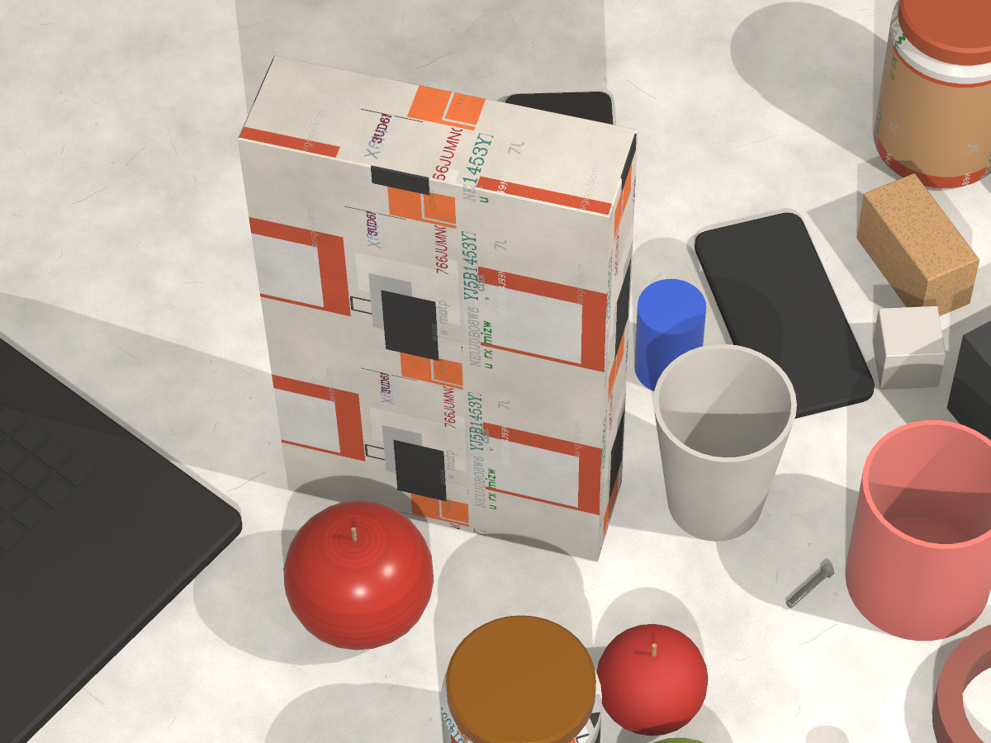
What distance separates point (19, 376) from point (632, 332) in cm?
37.1

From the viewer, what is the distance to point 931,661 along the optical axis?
148.5 cm

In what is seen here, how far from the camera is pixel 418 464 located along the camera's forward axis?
149.2cm

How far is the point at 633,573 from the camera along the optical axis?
59.85 inches

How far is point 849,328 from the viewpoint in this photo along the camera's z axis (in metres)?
1.608

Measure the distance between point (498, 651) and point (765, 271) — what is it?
14.73 inches

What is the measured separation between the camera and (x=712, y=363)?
1.494 meters

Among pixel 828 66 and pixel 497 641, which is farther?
pixel 828 66

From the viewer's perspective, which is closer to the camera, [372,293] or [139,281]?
[372,293]

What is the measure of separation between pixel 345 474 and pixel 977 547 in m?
0.361

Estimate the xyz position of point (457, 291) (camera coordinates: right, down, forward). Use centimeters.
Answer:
(-2.0, -4.1, 134.6)

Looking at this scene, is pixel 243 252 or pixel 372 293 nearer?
pixel 372 293

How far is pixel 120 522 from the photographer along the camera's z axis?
5.022ft

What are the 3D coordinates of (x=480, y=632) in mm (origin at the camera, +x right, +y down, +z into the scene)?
(-8, 136, 1375)

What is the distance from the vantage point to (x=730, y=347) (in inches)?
58.46

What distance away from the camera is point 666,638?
4.703ft

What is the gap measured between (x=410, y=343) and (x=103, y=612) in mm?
253
